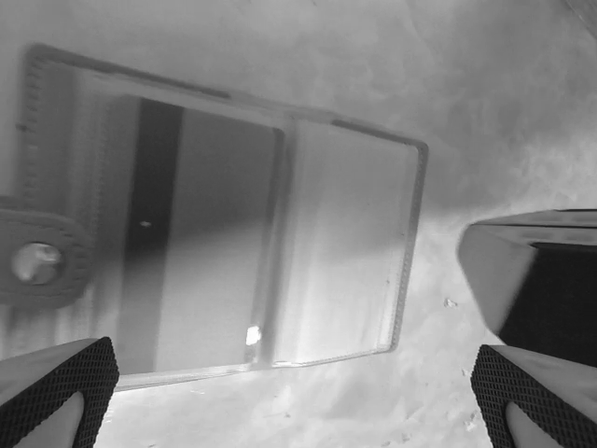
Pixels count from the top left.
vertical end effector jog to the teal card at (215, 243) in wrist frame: Up by 0.011m.
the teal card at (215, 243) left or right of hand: Left.
